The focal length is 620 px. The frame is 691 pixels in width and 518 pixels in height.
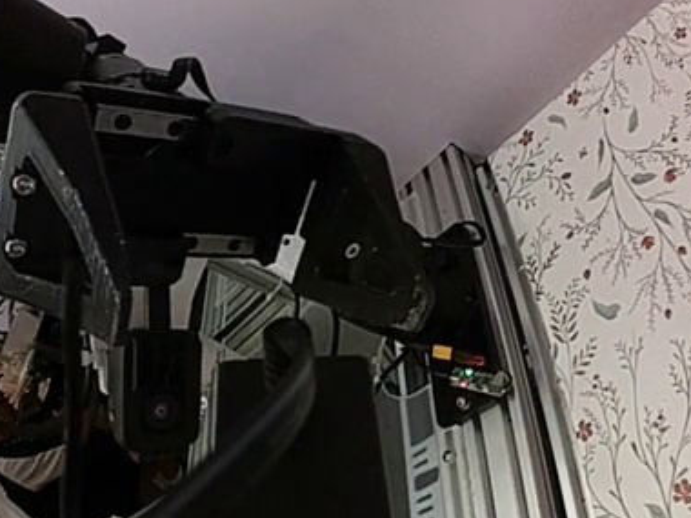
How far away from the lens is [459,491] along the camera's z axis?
47.3cm

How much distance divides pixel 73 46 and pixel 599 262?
0.396 m

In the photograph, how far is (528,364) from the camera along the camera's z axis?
47.6 cm

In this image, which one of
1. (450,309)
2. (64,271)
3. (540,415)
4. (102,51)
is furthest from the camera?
(450,309)

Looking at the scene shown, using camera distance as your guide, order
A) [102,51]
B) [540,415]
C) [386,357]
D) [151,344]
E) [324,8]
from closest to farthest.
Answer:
[151,344] < [102,51] < [540,415] < [324,8] < [386,357]

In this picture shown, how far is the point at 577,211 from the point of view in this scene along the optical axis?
19.70 inches

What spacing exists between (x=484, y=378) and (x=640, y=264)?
0.504 feet

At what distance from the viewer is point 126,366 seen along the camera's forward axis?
22.7cm

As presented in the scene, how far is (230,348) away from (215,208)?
2.428 ft

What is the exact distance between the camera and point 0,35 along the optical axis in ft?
0.693

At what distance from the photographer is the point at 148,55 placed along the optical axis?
59.1 cm

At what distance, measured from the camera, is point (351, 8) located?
56.7cm

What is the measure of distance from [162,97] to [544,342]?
1.212ft

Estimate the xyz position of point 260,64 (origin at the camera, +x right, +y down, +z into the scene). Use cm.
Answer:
(-8.5, -19.9, 61.0)

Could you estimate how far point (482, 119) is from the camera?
668 millimetres

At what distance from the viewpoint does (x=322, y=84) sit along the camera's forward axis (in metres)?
0.631

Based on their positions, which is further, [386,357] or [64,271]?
[386,357]

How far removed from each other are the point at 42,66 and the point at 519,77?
52.1 centimetres

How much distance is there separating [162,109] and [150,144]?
1.3 centimetres

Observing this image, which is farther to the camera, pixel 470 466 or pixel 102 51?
pixel 470 466

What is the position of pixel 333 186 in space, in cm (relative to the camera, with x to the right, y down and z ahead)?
(-0.4, -2.7, 23.4)

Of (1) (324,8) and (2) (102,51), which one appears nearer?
(2) (102,51)

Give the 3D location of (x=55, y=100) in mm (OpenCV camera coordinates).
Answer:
(-83, -46, 162)
